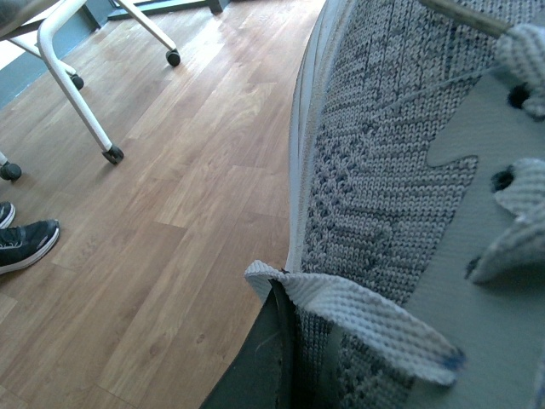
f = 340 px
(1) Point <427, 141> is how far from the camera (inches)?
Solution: 2.9
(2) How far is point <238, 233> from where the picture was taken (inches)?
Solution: 27.5
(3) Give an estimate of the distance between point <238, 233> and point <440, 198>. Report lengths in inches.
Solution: 25.3
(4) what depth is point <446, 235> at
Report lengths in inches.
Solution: 2.6
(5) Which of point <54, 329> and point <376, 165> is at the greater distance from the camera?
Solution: point <54, 329>
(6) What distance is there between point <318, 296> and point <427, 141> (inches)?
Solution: 1.6
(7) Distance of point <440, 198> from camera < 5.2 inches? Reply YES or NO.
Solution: YES
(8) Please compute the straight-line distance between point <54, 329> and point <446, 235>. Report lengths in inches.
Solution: 33.1
